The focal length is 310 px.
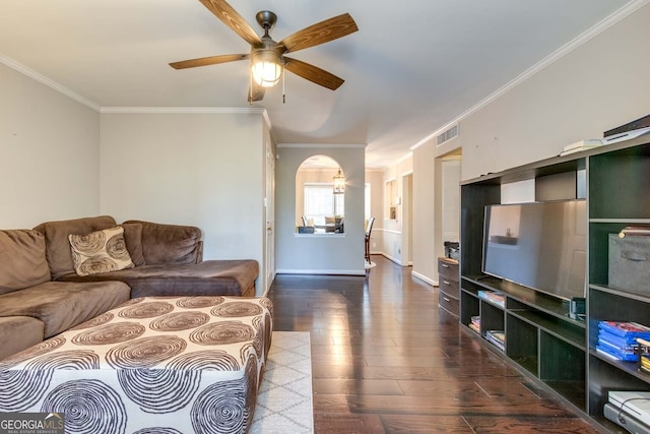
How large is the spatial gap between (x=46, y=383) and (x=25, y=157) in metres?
2.58

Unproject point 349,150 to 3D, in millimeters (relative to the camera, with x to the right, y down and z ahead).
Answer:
(467, -1239, 5766)

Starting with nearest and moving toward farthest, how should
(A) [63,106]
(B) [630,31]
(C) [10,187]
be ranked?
(B) [630,31] → (C) [10,187] → (A) [63,106]

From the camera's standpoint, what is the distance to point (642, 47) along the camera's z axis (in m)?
1.89

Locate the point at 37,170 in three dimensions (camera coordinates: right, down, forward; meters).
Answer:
(-2.82, -0.46, 3.01)

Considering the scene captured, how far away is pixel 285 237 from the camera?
582cm

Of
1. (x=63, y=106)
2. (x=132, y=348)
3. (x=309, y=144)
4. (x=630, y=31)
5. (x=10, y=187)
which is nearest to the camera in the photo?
(x=132, y=348)

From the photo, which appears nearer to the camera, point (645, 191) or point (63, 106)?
point (645, 191)

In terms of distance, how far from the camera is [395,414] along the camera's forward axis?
1756 millimetres

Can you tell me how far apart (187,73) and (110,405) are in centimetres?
269

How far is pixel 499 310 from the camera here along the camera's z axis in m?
2.78

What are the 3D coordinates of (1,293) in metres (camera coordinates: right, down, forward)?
(-2.44, 0.57, 2.31)

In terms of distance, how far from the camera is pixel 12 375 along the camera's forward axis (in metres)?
1.32

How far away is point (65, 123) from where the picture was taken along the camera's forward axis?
336cm

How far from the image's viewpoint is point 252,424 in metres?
1.66

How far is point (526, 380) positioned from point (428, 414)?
34.9 inches

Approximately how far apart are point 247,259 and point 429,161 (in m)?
3.36

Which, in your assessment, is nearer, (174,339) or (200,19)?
(174,339)

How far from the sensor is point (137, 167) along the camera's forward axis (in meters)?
3.93

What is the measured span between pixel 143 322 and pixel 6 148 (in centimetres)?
229

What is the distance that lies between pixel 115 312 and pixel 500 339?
291cm

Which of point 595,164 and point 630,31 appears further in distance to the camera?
point 630,31

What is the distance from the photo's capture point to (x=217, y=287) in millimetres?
2779
